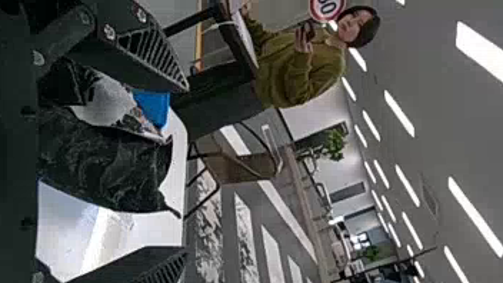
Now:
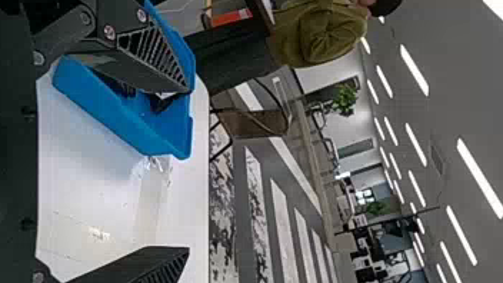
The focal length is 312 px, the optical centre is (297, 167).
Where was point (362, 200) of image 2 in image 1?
[357, 245]
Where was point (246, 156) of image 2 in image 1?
[235, 203]
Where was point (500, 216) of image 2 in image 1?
[500, 255]
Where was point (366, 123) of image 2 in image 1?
[356, 167]
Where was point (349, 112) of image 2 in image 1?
[339, 156]
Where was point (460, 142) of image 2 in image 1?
[452, 181]
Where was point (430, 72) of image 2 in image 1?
[415, 114]
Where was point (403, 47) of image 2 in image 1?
[387, 93]
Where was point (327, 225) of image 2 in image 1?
[323, 273]
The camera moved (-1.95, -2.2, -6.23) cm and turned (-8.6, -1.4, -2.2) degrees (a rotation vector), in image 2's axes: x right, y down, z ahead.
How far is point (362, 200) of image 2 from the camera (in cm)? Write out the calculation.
In image 1: (357, 245)
Lens distortion: small
With the camera's turn undone = (357, 245) rotated by (8.6, 1.4, 2.2) degrees = (361, 199)
Shift in x = 361 - 362 = -1 px, too small to triangulate
Estimated depth ~ 915.3 cm
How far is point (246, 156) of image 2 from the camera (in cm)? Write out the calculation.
In image 1: (235, 203)
Lens distortion: small
With the camera's turn undone = (235, 203) rotated by (8.6, 1.4, 2.2) degrees = (243, 154)
Shift in x = 243 - 246 = -3 px, too small to triangulate
Estimated depth ~ 347.1 cm
